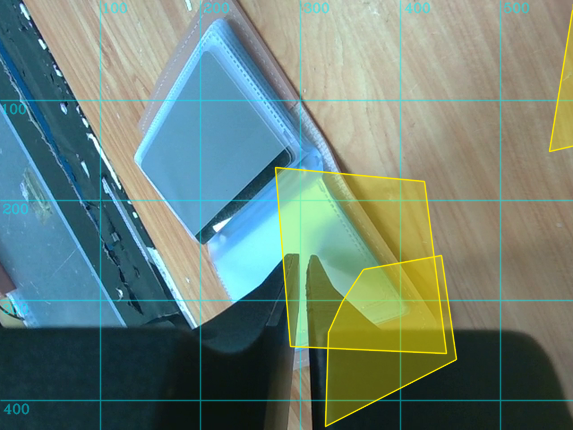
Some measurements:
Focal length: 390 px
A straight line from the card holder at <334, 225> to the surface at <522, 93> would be 3 inches long.
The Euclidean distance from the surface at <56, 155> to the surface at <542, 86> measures 13 inches.
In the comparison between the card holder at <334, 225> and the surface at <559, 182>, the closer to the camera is the surface at <559, 182>.
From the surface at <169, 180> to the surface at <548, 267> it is 7 inches.
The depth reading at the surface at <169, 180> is 8 inches.
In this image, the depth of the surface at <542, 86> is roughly 4 inches.
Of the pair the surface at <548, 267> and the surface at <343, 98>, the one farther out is the surface at <343, 98>.
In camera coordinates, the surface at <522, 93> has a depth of 4 inches.
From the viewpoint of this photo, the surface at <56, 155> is 12 inches away.
